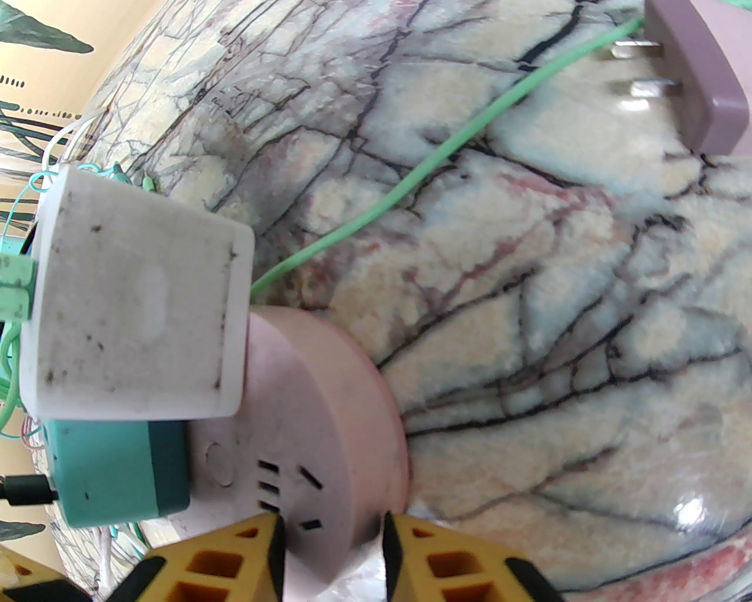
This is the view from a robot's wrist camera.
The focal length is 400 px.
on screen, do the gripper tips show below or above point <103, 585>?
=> above
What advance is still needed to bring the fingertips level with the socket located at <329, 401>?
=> 1.0 centimetres
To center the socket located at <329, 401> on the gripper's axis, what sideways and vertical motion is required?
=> left: 0.4 centimetres, up: 2.6 centimetres
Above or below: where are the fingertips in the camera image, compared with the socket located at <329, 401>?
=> below
